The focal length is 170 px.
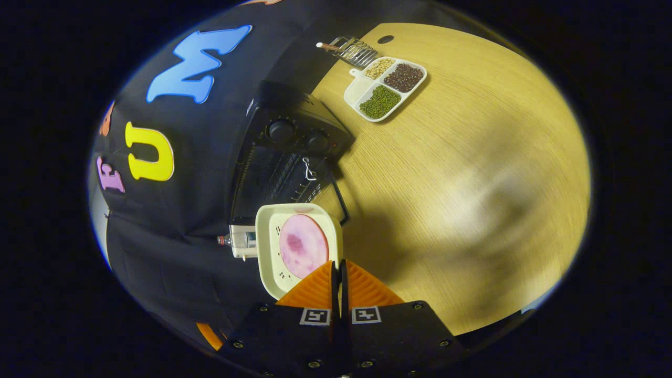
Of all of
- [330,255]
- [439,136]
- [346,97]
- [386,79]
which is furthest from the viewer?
[346,97]

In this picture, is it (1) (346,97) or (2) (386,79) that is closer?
(2) (386,79)

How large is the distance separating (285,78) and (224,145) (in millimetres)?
426

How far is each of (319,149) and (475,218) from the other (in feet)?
0.841

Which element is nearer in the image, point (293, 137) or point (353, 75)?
point (293, 137)

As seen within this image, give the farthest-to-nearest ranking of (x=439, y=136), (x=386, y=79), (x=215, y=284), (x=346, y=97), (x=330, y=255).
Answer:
(x=215, y=284)
(x=346, y=97)
(x=386, y=79)
(x=439, y=136)
(x=330, y=255)

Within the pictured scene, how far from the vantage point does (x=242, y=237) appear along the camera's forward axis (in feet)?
1.524

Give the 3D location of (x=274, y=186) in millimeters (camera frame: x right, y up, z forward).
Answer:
(-166, 18, 419)

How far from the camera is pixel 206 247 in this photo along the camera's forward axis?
812 millimetres

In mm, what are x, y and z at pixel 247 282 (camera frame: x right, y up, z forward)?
(-675, -758, 952)

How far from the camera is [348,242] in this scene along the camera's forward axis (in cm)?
30.7

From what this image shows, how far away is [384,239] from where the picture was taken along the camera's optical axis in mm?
246

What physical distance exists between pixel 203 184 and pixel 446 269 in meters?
0.923

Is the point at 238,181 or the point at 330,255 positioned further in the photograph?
the point at 238,181

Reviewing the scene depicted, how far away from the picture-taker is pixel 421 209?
204 mm

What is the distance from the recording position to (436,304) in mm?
155

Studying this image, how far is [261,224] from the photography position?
0.723 feet

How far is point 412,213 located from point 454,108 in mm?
180

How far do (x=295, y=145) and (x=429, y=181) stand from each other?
0.211 meters

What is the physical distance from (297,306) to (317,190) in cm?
26.3

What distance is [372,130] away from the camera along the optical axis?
0.276 metres

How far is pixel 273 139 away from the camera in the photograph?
0.222 m

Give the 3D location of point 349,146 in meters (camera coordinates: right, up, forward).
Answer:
(0.024, 0.103, 0.319)
